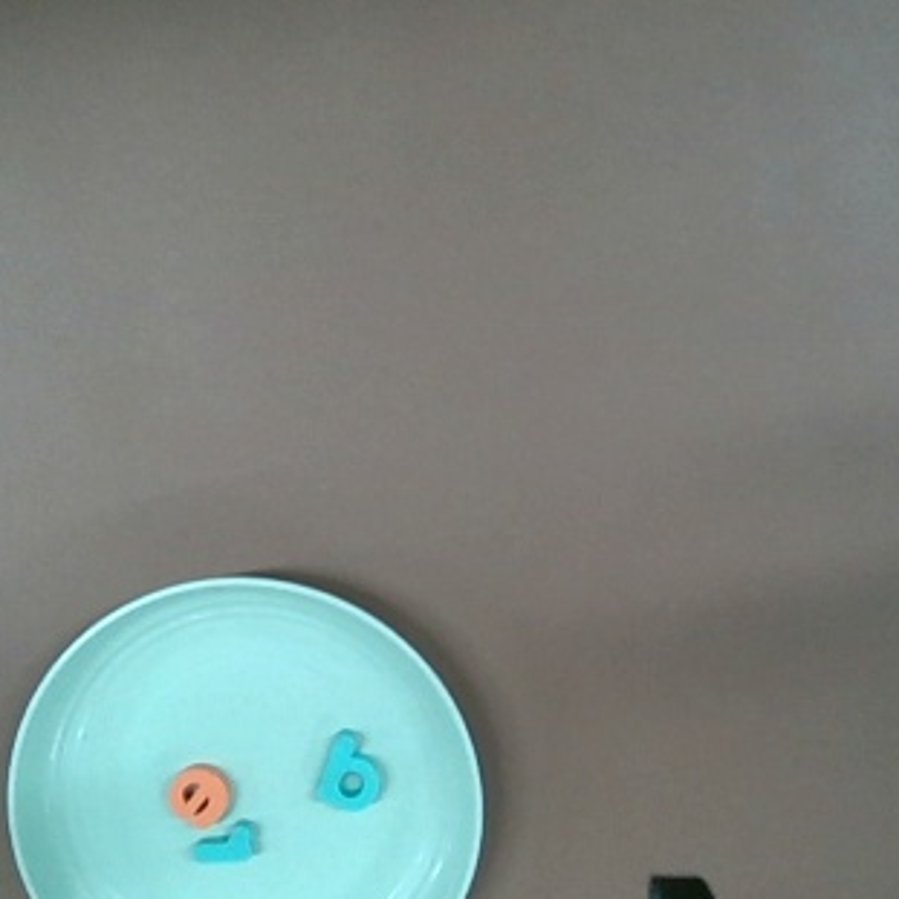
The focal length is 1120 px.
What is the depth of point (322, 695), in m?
0.482
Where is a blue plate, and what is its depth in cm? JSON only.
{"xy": [270, 683], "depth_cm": 48.2}
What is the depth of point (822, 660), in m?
0.477
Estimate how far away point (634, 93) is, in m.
0.451
